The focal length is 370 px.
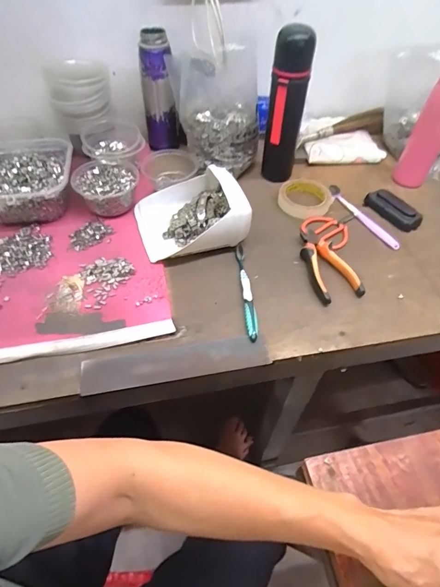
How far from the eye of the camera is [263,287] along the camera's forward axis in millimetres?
581

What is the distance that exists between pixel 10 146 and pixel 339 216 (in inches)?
24.03

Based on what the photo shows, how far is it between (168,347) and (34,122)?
1.839ft

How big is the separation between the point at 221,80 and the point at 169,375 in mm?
543

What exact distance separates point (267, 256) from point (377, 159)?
1.288 feet

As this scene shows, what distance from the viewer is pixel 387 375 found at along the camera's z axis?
4.054 ft

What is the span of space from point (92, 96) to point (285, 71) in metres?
0.339

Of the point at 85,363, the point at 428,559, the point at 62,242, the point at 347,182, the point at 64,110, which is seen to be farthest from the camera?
the point at 347,182

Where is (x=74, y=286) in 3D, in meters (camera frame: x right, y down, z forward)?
(-0.221, -0.010, 0.557)

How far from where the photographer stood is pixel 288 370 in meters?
0.530

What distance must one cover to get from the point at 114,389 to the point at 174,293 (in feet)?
0.571

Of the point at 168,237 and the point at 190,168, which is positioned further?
the point at 190,168

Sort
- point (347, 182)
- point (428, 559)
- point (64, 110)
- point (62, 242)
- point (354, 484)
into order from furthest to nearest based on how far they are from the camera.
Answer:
1. point (347, 182)
2. point (64, 110)
3. point (62, 242)
4. point (354, 484)
5. point (428, 559)

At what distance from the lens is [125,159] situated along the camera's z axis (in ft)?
2.245

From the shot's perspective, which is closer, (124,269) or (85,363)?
(85,363)

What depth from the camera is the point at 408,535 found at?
0.972 ft

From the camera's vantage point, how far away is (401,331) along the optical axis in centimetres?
52.6

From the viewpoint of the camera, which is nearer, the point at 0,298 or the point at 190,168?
the point at 0,298

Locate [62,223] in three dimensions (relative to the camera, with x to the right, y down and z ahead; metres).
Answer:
(-0.277, -0.122, 0.640)

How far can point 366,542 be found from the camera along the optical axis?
29.2cm

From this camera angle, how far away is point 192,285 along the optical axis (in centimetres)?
58.3

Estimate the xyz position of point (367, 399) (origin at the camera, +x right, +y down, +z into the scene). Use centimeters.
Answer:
(48.8, 34.9, 120.5)

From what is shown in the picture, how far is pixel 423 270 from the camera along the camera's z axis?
59.9 cm
